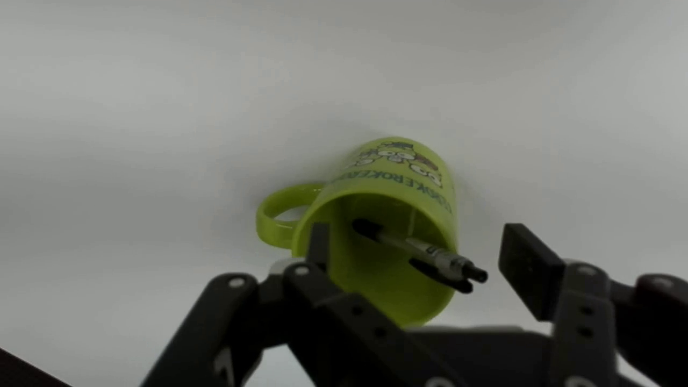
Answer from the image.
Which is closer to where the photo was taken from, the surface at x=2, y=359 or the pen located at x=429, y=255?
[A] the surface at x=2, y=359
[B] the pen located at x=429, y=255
[B] the pen located at x=429, y=255
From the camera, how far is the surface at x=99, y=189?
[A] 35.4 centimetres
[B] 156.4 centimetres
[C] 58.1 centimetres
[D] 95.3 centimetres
[A] 35.4 centimetres
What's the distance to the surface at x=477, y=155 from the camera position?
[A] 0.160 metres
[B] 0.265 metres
[B] 0.265 metres
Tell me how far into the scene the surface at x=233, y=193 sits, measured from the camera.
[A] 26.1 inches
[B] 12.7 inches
[B] 12.7 inches
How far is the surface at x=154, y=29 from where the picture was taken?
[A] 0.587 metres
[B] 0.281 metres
[B] 0.281 metres
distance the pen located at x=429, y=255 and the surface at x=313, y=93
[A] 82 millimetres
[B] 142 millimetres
[B] 142 millimetres
